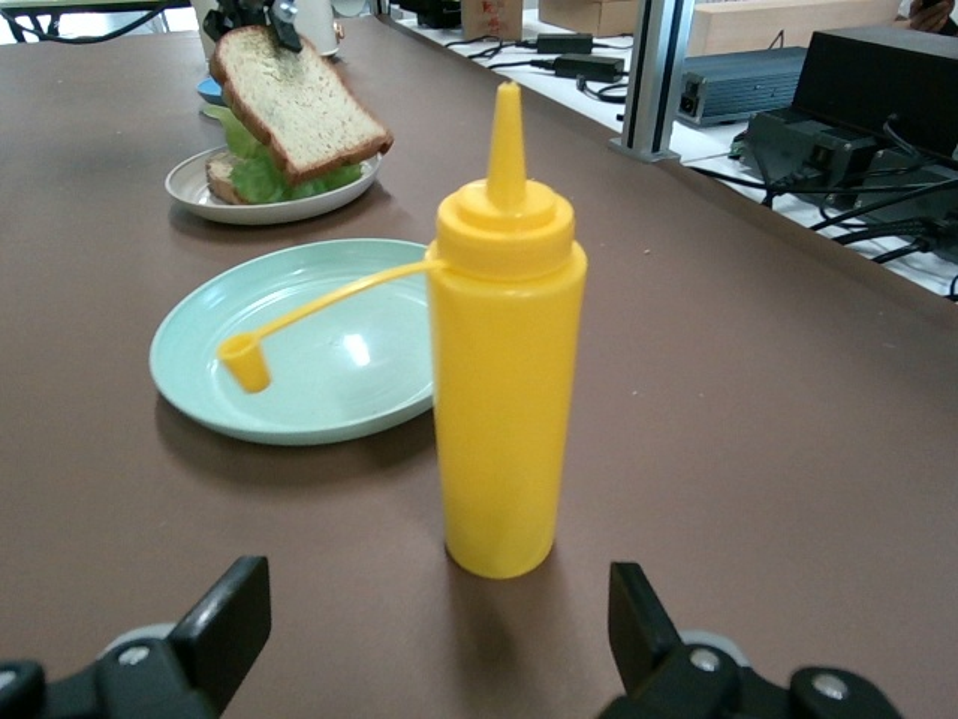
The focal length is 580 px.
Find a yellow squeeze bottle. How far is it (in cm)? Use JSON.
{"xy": [509, 391], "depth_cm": 16.6}
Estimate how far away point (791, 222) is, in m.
0.495
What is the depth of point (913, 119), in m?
0.473
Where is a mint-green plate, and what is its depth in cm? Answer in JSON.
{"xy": [300, 376], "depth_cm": 33.0}
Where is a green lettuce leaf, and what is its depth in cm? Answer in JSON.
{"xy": [261, 173], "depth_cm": 50.6}
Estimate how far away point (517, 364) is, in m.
0.160
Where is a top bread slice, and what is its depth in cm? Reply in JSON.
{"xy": [300, 98], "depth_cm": 49.6}
